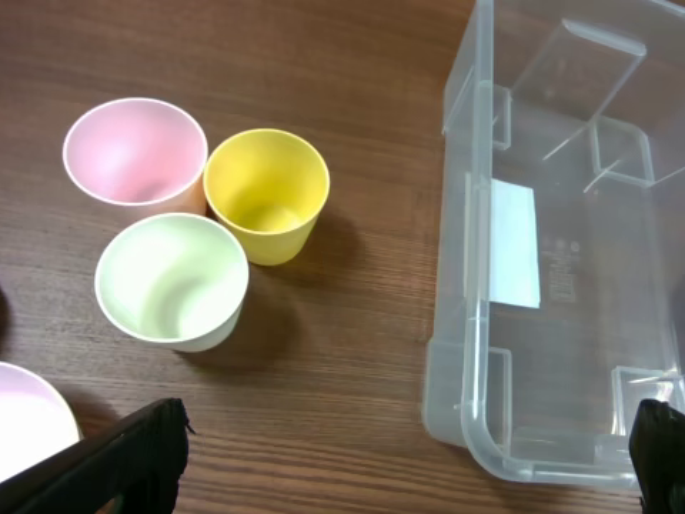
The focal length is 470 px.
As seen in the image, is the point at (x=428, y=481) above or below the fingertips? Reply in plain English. The point at (x=428, y=481) appears below the fingertips in the image.
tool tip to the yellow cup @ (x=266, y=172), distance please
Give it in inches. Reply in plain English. Something like 11.1 in.
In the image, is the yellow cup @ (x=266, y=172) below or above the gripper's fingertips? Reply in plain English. In the image, the yellow cup @ (x=266, y=172) is above the gripper's fingertips.
